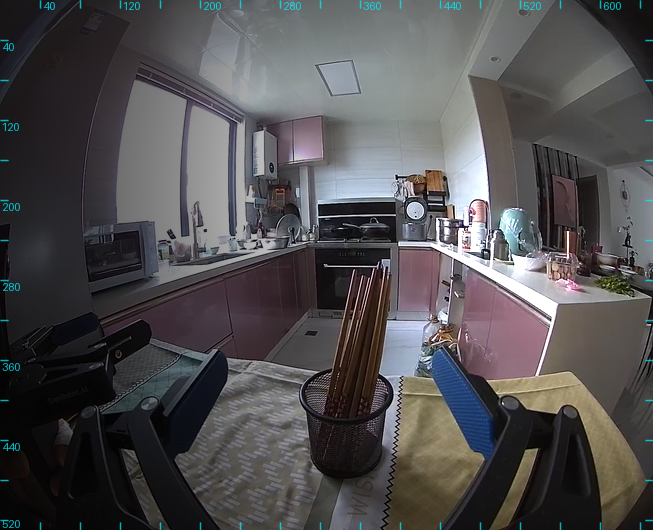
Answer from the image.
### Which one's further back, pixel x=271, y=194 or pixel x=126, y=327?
Pixel x=271, y=194.

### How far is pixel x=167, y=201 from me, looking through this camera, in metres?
1.52 m.

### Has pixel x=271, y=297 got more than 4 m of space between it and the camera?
No.

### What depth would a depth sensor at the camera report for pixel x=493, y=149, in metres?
1.34 m.

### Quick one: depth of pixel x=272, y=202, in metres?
2.78 m.

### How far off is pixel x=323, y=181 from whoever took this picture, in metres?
2.91 m.

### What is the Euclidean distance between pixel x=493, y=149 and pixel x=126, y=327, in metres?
2.07 m.

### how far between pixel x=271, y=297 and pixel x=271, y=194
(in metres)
1.52 m.

